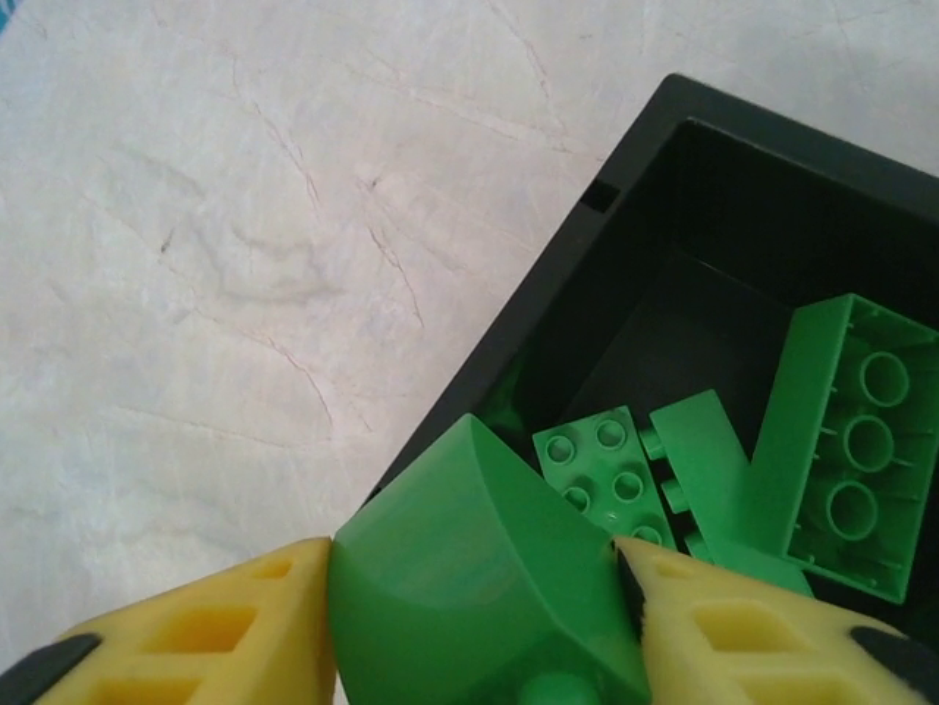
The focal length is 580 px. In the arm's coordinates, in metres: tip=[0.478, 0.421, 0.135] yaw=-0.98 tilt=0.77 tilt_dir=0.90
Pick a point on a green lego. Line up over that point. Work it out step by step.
Green lego: at (837, 488)
Going straight down, the gripper lands at: (471, 572)
Error right in the image ~ 0.070 m
Error up in the image ~ 0.015 m
Image right, in the arm's axes = (cos(yaw), sin(yaw)) = (cos(-0.98), sin(-0.98)) = (0.557, -0.830)
Image up, in the arm's axes = (-sin(yaw), cos(yaw)) = (0.830, 0.557)
Move = error right * image right + error up * image up = 0.070 * (0.557, -0.830) + 0.015 * (0.830, 0.557) = (0.051, -0.050) m
Goal = tip + move = (0.478, 0.421) + (0.051, -0.050) = (0.529, 0.371) m
Distance to move = sqrt(0.051**2 + (-0.050)**2) = 0.071 m
Lined up already (within 0.02 m)? 0.071 >= 0.02, so no
